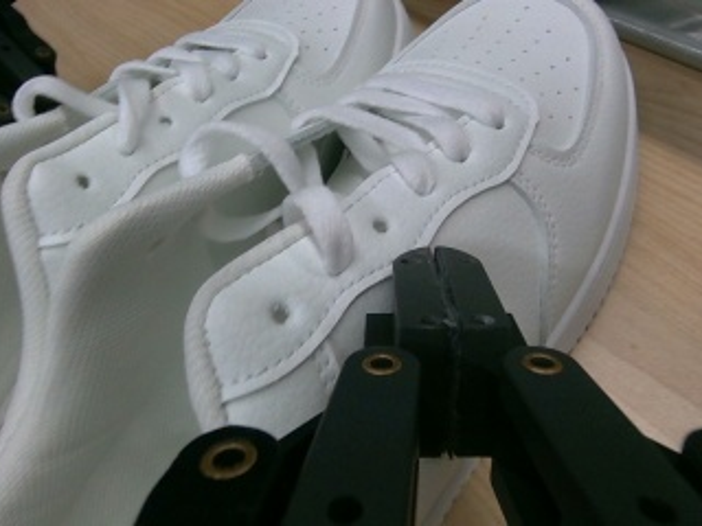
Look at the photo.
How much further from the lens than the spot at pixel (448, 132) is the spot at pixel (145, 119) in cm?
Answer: In this image, the spot at pixel (145, 119) is behind the spot at pixel (448, 132) by roughly 5 cm.
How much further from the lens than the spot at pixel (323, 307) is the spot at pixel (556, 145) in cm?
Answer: In this image, the spot at pixel (556, 145) is behind the spot at pixel (323, 307) by roughly 4 cm.
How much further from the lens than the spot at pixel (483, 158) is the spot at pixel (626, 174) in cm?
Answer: In this image, the spot at pixel (626, 174) is behind the spot at pixel (483, 158) by roughly 2 cm.
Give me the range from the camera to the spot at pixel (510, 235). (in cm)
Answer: Measured from the camera, the spot at pixel (510, 235) is 12 cm away.
